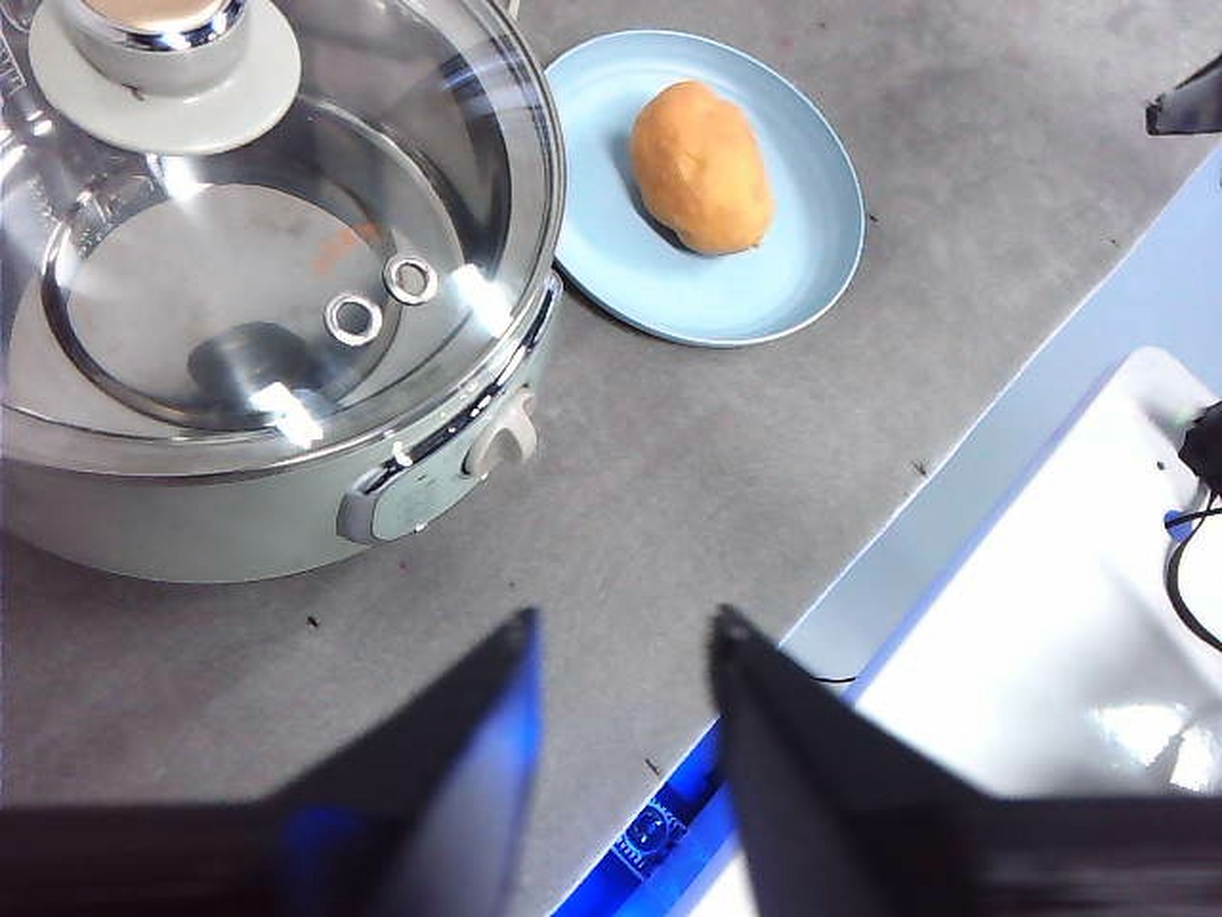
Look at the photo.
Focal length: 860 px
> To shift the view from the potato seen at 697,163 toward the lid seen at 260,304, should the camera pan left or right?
left
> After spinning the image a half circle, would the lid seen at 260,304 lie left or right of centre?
right
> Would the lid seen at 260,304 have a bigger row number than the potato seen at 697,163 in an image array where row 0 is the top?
yes
